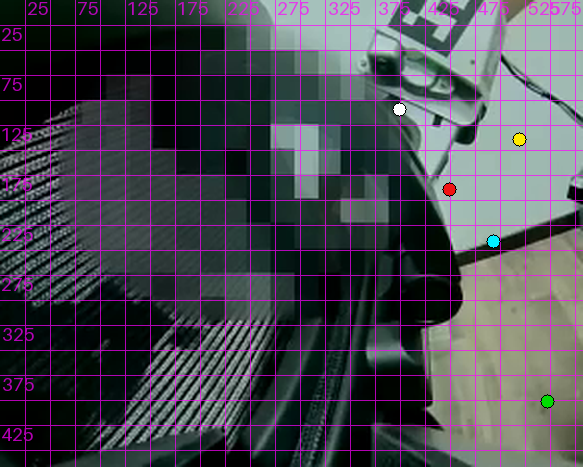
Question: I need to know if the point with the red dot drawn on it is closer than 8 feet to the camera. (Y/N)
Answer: Y.

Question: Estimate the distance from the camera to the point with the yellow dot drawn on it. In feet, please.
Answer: ~3.7 feet.

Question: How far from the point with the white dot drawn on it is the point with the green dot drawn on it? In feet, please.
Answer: ~3.6 feet.

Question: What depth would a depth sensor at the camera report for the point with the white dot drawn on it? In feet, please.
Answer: ~0.8 feet.

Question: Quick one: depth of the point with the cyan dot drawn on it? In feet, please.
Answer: ~4.6 feet.

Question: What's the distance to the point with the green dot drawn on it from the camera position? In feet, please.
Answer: ~2.3 feet.

